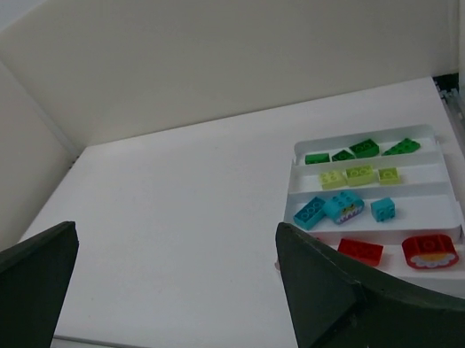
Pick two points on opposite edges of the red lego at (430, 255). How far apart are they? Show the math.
Physical span: about 4.8 cm
Edge pixels: (428, 235), (432, 269)
Span in the image = sqrt((432 - 428)^2 + (269 - 235)^2) = 34 px
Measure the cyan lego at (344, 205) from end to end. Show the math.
Physical span: about 5.9 cm
Edge pixels: (329, 217), (357, 197)
Span in the image = sqrt((357 - 329)^2 + (217 - 197)^2) = 34 px
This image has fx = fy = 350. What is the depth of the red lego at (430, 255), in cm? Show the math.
Depth = focal length * physical span / span in the image = 350 * 4.8 / 34 = 49.4 cm
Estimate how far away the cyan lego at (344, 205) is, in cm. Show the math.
Depth = focal length * physical span / span in the image = 350 * 5.9 / 34 = 60.7 cm
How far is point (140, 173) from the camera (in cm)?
102.3
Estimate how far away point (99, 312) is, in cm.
70.6
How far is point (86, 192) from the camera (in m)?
1.068
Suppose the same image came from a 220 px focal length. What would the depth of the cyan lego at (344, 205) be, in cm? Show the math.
Depth = focal length * physical span / span in the image = 220 * 5.9 / 34 = 38.2 cm
